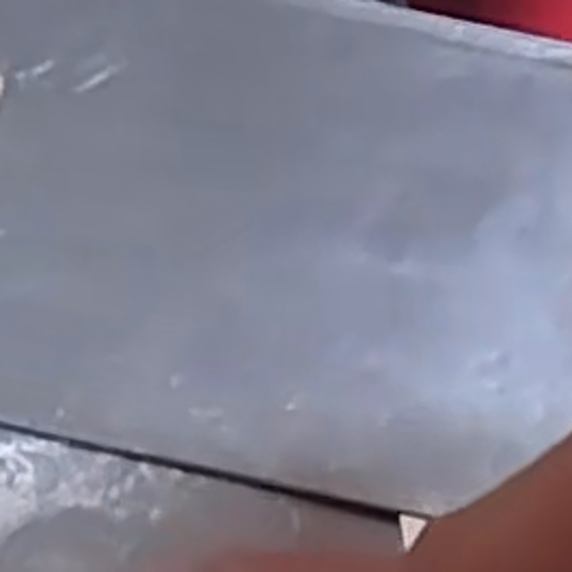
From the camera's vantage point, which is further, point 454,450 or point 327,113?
point 327,113

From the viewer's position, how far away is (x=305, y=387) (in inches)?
26.21

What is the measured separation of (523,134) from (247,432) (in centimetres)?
26.0

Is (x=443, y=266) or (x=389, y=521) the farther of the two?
(x=443, y=266)

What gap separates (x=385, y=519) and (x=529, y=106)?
0.937 feet

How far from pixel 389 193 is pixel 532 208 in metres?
0.08

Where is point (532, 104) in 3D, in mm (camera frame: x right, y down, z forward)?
(147, -108, 784)

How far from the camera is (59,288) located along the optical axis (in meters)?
0.70

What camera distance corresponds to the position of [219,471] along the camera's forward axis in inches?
25.08

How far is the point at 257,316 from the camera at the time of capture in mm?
693

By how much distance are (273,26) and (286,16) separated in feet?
0.04

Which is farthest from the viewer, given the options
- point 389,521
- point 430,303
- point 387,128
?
point 387,128

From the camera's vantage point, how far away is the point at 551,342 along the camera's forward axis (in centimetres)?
68.6

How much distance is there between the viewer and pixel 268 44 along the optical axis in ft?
2.61

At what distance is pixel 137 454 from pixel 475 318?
0.638 ft

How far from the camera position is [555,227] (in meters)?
0.73

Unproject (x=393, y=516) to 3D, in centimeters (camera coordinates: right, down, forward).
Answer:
(5.2, 11.2, 62.7)

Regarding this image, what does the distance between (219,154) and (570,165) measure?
8.05 inches

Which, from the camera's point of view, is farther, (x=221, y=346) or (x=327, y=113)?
(x=327, y=113)

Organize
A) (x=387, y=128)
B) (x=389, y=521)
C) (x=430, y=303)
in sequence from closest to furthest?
1. (x=389, y=521)
2. (x=430, y=303)
3. (x=387, y=128)

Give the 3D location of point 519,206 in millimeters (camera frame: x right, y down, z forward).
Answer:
(132, -45, 744)

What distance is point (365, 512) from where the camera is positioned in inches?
24.79

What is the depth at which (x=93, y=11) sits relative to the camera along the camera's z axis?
806 mm
